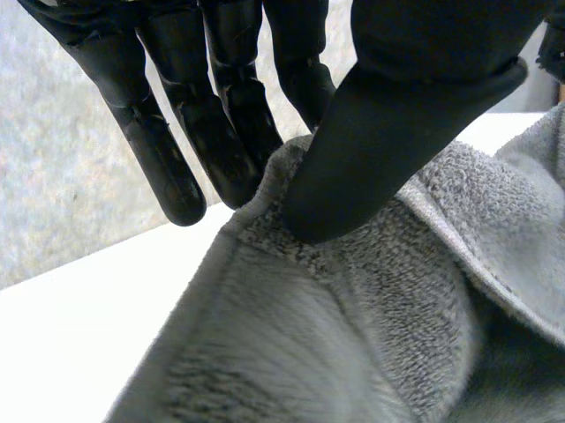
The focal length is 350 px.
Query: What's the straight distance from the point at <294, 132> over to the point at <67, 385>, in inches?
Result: 22.3in
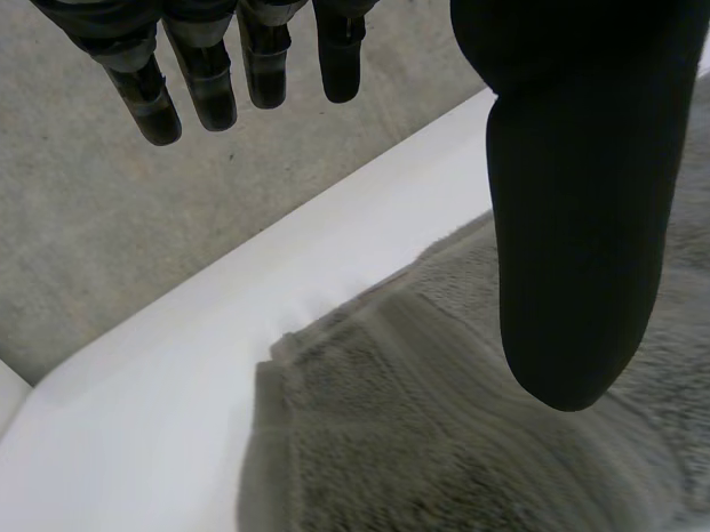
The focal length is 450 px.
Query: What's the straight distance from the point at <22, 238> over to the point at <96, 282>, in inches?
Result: 3.5in
